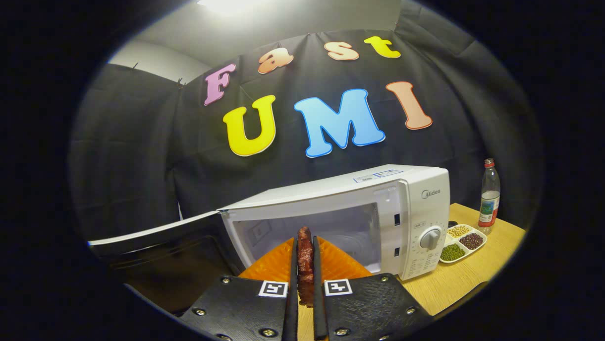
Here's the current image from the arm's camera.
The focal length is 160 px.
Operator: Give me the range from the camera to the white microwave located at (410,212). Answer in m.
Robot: about 0.167 metres
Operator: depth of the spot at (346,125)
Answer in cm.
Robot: about 63.2 centimetres
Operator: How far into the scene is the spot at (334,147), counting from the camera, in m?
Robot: about 0.641 metres
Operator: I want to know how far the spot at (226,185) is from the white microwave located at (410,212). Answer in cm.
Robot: about 76.5 centimetres
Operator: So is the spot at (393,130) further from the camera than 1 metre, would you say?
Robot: no
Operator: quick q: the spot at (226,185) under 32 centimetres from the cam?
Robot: no
